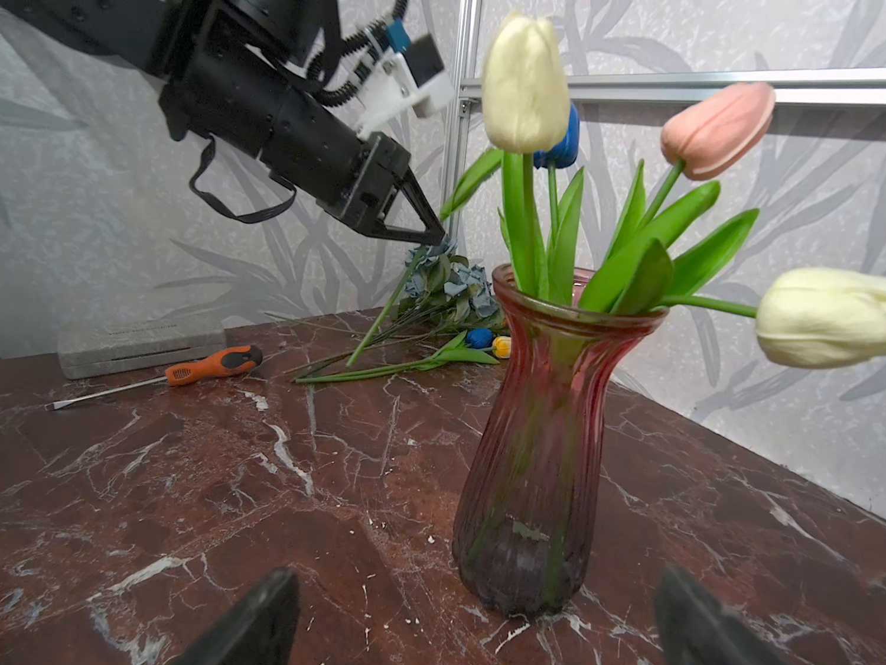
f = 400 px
**Question:** Would you mind estimating how wide the pink tulip at (713, 131) is in m? Format: JSON
**Answer:** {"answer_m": 0.030}

**Question:** When you look at this picture and think about how far things are from the camera, which would you say is nearer, the pink tulip at (713, 131) or the cream tulip at (827, 321)? Format: JSON
**Answer:** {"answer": "cream tulip"}

**Question:** From the camera's point of view, which is nearer: the vase or the screwdriver? Format: JSON
**Answer:** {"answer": "vase"}

